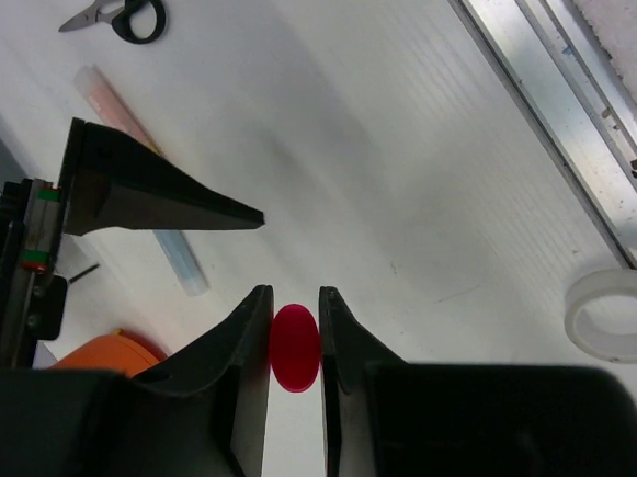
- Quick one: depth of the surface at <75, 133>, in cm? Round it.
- 16cm
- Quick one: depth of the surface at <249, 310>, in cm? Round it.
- 11cm
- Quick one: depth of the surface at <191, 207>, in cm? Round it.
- 19cm
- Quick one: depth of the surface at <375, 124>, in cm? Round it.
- 26cm
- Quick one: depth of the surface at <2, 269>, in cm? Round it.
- 14cm
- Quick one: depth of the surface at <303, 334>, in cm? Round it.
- 14cm
